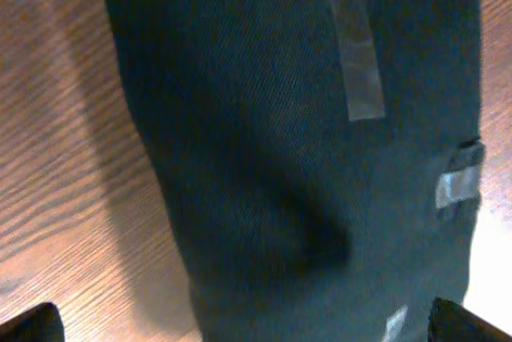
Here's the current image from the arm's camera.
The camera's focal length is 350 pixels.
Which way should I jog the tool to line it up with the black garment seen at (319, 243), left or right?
Confirmed: right.
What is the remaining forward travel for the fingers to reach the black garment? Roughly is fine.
Still 4 cm.
